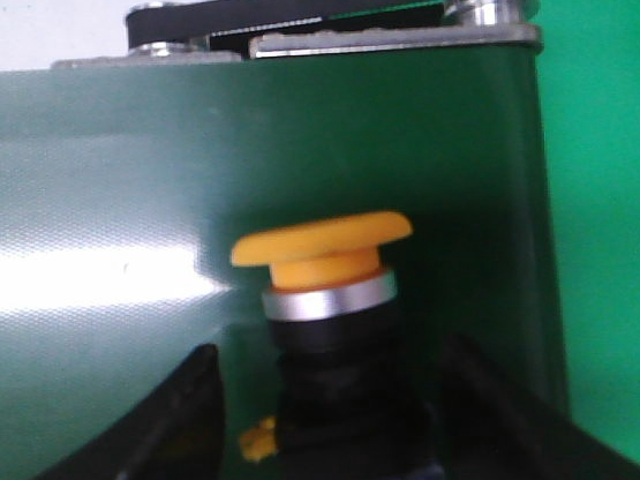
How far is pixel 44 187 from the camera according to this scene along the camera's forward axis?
143 millimetres

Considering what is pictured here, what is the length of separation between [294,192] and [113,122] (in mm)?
49

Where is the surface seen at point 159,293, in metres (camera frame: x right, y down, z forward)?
(-0.040, 0.013, 0.144)

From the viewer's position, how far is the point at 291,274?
0.368ft

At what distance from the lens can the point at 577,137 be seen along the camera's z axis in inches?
8.83

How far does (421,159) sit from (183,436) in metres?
0.093

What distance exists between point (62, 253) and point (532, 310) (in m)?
0.121

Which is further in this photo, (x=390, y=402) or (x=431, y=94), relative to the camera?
(x=431, y=94)

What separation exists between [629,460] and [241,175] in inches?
4.13

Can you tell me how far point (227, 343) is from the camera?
14.5cm

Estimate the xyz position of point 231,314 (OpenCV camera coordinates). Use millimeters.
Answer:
(-23, 19, 145)

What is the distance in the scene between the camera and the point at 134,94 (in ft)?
0.478

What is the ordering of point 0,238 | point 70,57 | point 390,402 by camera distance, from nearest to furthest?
point 390,402 → point 0,238 → point 70,57

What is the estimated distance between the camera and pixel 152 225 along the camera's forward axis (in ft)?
0.475

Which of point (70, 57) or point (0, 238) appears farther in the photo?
point (70, 57)

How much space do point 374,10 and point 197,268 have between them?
0.086 m

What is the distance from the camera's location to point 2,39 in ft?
0.684

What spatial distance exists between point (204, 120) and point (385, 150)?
48 mm

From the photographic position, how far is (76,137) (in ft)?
0.473

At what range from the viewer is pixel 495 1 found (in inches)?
6.05

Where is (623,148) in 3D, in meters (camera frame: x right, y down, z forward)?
(0.121, -0.037, 0.226)

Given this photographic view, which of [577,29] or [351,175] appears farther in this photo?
[577,29]

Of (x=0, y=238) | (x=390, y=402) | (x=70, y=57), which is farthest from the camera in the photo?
(x=70, y=57)
